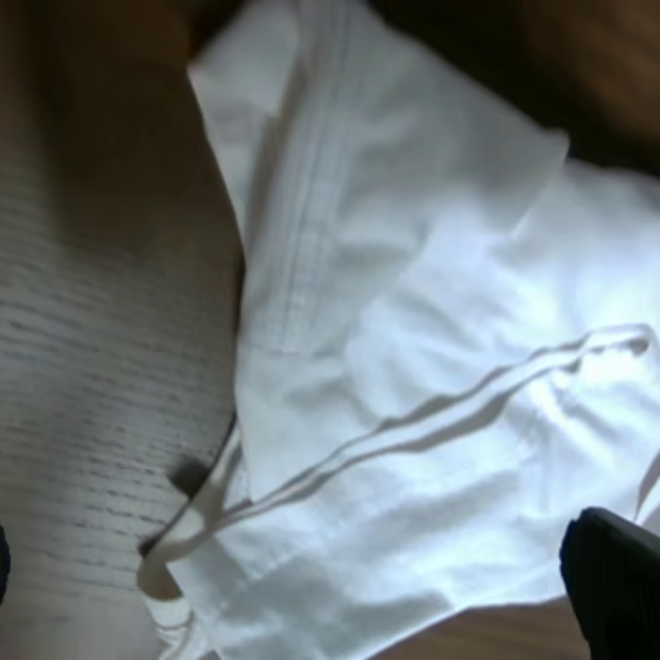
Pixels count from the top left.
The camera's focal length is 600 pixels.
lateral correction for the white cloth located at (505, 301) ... right
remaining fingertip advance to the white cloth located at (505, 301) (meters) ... 0.089
